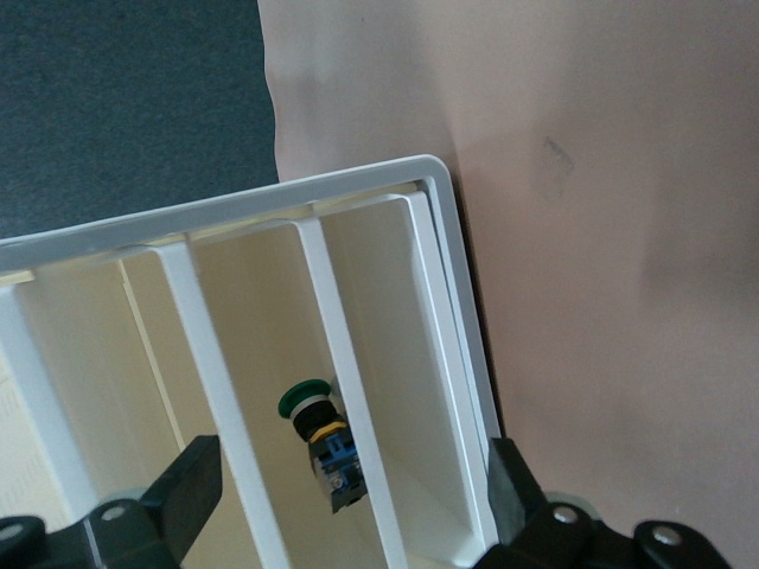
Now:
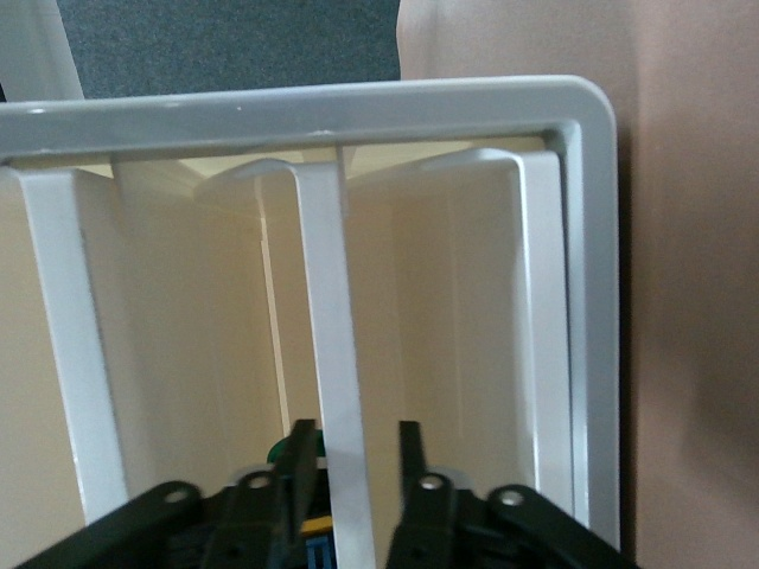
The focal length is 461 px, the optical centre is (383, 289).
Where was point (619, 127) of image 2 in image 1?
[451, 176]
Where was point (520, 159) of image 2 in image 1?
[407, 197]
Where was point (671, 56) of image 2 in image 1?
[469, 145]
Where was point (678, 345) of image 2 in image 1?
[497, 280]
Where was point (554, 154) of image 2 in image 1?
[423, 192]
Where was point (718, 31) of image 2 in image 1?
[484, 139]
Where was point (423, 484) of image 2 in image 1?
on the gripper
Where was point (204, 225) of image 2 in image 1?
[198, 263]
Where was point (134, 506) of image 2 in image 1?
on the gripper
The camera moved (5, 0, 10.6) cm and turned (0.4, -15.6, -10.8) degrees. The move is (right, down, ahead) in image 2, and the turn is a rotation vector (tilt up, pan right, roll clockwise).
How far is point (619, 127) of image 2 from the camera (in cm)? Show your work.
Match in image 1: (451, 176)
Lens distortion: small
Corrected for the turn = (451, 176) rotated by (-0.4, 15.6, 10.8) degrees = (610, 198)
Parallax in y = 198 - 127 = 71 px
Pixels from centre = 198 - 289 = -91 px
Depth = (focal length × move down - pixels from centre × move ahead) / parallax = (461 × 0 - (-91) × 10.6) / 71 = (0 - (-964.6)) / 71 = 964.6 / 71 = 13.6 cm
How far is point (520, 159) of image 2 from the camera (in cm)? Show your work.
Match in image 1: (407, 197)
Lens distortion: small
Corrected for the turn = (407, 197) rotated by (-0.4, 15.6, 10.8) degrees = (555, 214)
Parallax in y = 214 - 159 = 55 px
Pixels from centre = 214 - 289 = -75 px
Depth = (focal length × move down - pixels from centre × move ahead) / parallax = (461 × 0 - (-75) × 10.6) / 55 = (0 - (-795)) / 55 = 795 / 55 = 14.5 cm
